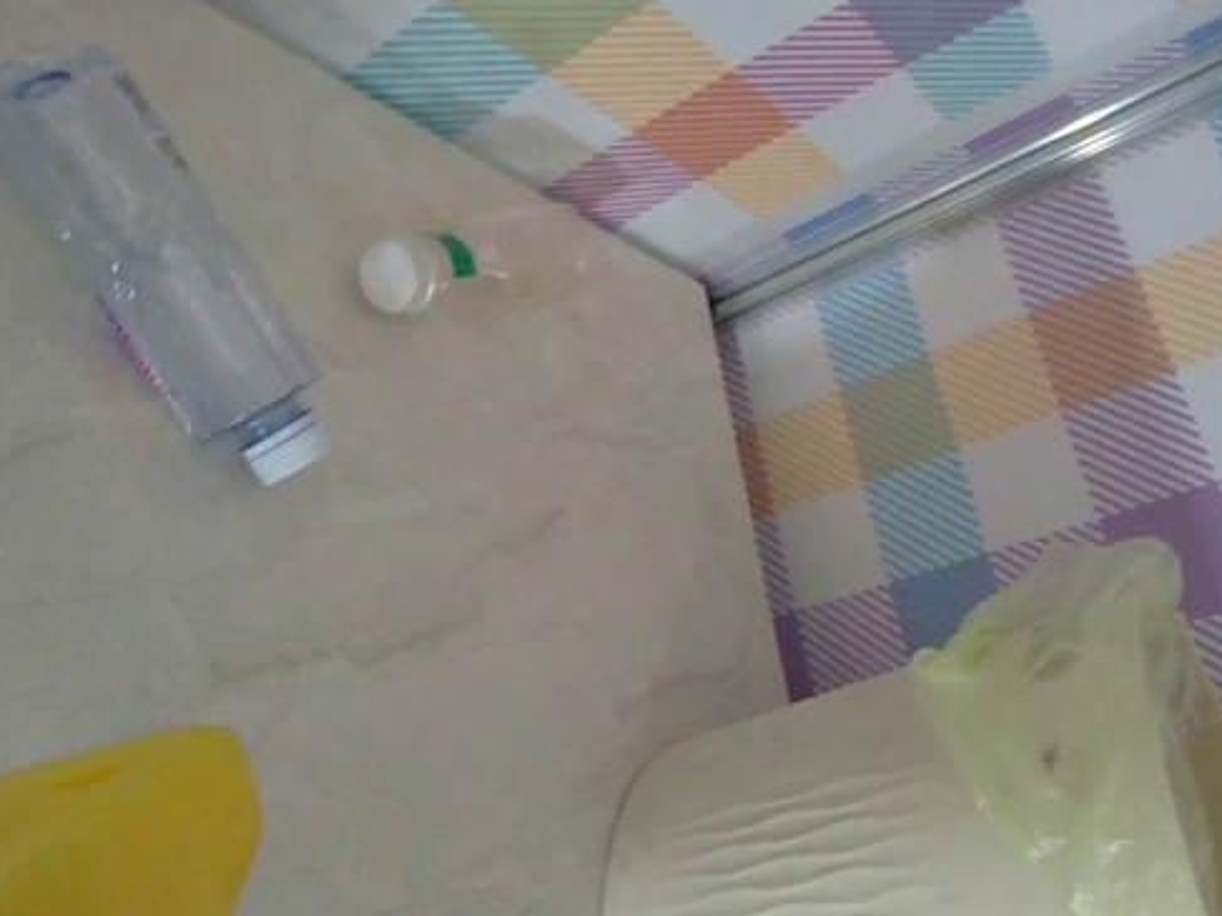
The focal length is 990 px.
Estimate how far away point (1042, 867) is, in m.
0.383
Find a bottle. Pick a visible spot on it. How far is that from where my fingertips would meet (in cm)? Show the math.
Where the fingertips would meet: pixel (746, 777), depth ≈ 9.3 cm
Bottle: pixel (76, 136), depth ≈ 36.8 cm
Forward = object depth − fingertip depth = 36.8 − 9.3 = 27.5 cm
Right of the fingertips ≈ -25.1 cm
Down from the fingertips ≈ -13.6 cm
Straight-line distance = √(forward² + right² + down²) = √(27.5² + (-25.1)² + (-13.6)²) = 39.6 cm
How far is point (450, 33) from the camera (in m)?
0.571
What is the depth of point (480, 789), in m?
0.475
